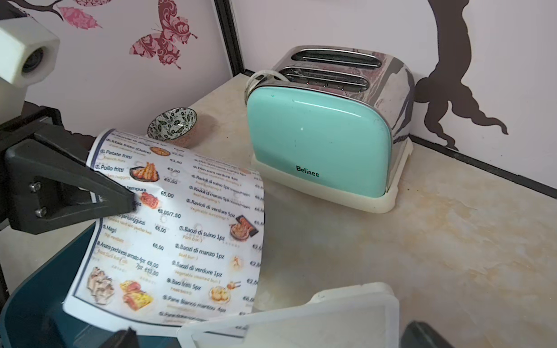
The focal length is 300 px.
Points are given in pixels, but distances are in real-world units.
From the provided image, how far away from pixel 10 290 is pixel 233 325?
0.537 metres

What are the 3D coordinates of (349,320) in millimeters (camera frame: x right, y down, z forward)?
(54, 104, 232)

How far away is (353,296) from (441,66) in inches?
19.18

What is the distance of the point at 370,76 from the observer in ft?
1.479

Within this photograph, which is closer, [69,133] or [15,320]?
[69,133]

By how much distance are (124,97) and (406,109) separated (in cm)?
67.6

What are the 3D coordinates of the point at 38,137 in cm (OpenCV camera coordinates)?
(-17.5, -2.5, 21.5)

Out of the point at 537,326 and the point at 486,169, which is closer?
the point at 537,326

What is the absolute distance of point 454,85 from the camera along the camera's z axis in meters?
0.557

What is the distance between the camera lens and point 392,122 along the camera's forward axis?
0.425 metres

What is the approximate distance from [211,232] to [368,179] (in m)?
0.311

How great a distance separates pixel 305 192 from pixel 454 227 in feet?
0.794

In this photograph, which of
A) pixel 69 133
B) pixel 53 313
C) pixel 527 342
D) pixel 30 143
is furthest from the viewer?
pixel 53 313

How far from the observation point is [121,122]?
0.794 meters

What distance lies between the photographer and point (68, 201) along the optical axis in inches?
9.32

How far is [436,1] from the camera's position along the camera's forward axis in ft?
1.646

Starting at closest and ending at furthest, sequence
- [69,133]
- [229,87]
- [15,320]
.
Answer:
[69,133] < [15,320] < [229,87]

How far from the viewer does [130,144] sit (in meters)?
0.231

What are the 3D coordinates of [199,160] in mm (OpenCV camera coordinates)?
(-66, -10, 250)

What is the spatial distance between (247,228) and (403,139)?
1.327 feet

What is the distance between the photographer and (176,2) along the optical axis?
772 millimetres

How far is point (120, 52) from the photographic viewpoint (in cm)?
72.8

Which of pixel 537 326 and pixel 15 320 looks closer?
pixel 537 326
